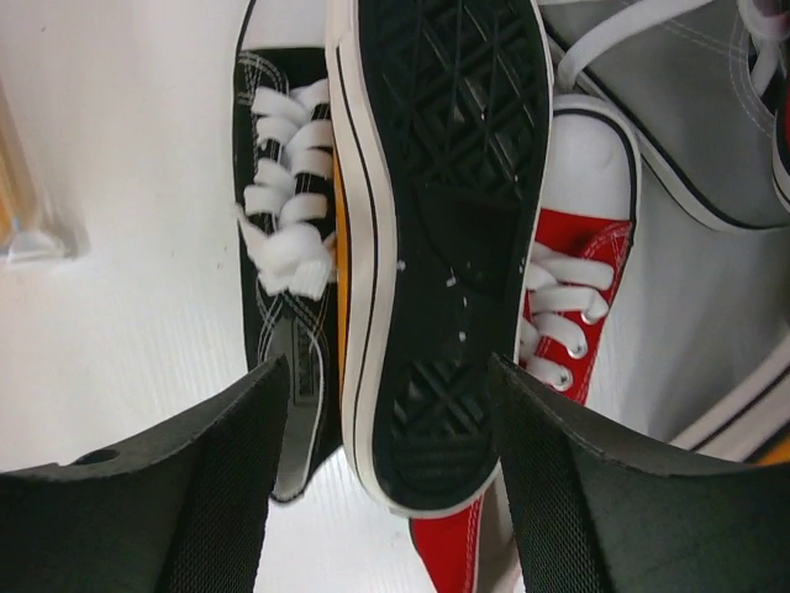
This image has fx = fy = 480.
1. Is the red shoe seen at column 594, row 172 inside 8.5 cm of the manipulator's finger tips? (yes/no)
No.
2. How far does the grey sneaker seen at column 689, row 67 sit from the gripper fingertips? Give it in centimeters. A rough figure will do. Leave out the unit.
17
